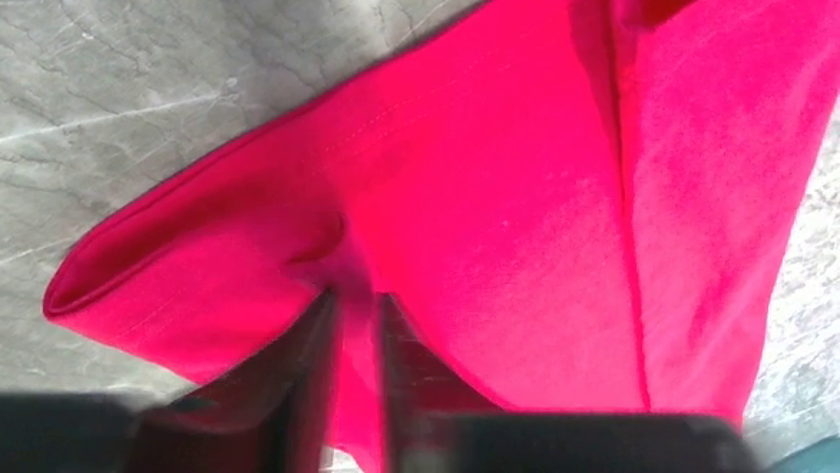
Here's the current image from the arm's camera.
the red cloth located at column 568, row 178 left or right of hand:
Right
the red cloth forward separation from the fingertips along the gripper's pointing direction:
65 mm
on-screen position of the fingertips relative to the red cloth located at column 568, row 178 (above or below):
Below
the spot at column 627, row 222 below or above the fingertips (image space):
Above
